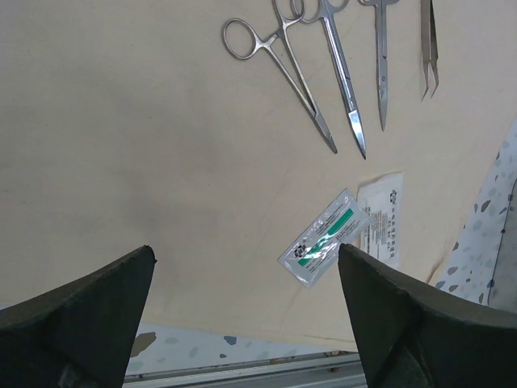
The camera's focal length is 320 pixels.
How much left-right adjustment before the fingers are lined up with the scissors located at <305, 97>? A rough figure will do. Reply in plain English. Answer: I need to move sideways to line up with the scissors located at <305, 97>, and the move is 44 millimetres to the right.
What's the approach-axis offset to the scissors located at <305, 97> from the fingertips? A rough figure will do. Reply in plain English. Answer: Moving straight along its axis, the tool tip reaches the level of the scissors located at <305, 97> after 152 millimetres.
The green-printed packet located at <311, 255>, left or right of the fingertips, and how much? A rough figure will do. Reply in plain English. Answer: The TCP must translate sideways to align with the green-printed packet located at <311, 255>, by 54 millimetres to the right.
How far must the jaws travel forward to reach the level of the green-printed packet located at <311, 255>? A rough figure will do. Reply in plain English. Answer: The green-printed packet located at <311, 255> lies ahead of the gripper tips, along the gripper axis, by 78 millimetres.
